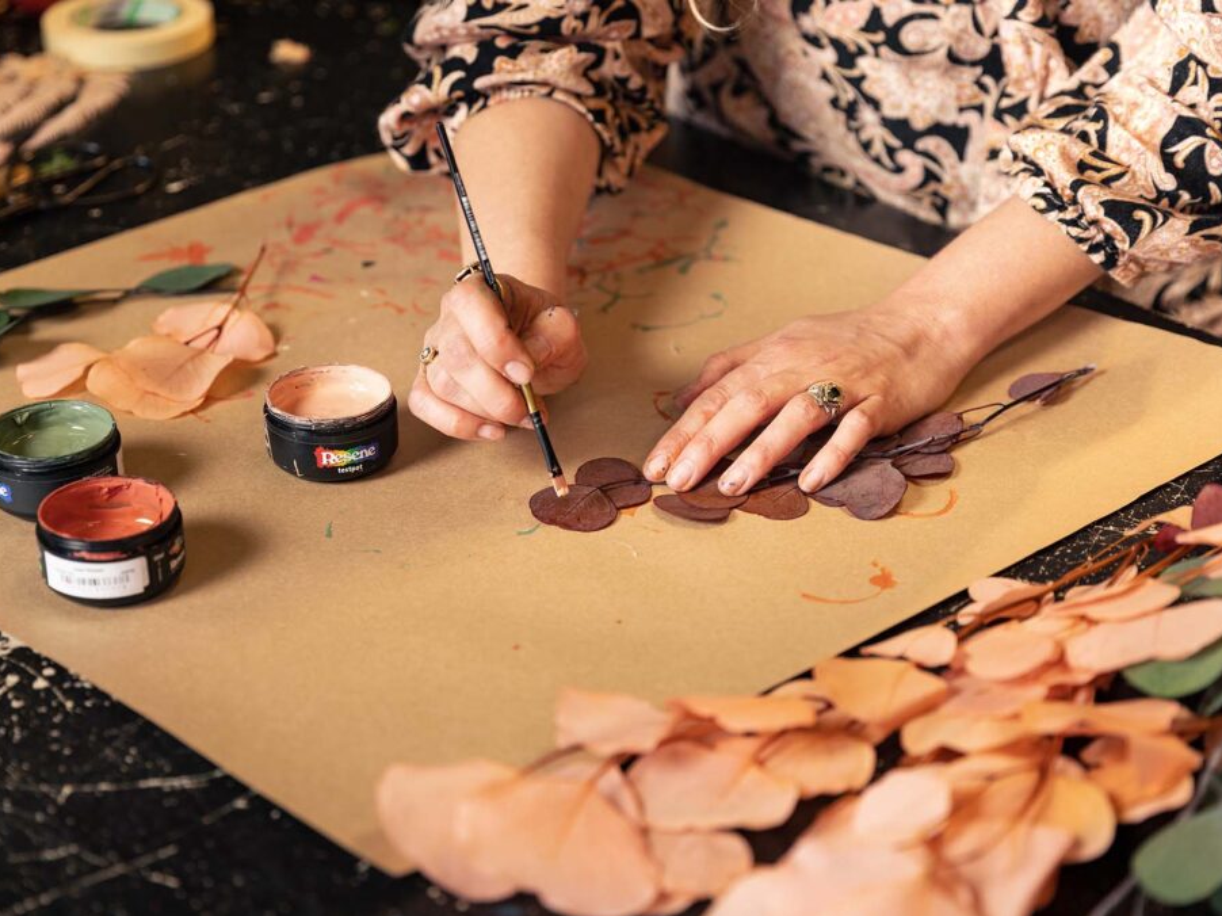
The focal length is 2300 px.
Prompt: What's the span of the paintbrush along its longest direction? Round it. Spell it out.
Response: Seven inches

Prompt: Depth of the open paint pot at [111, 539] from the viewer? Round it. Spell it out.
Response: Thirty-eight inches

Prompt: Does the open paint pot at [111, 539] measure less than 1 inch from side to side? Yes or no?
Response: No

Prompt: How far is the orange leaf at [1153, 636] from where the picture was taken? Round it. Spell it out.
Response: Thirty-five inches

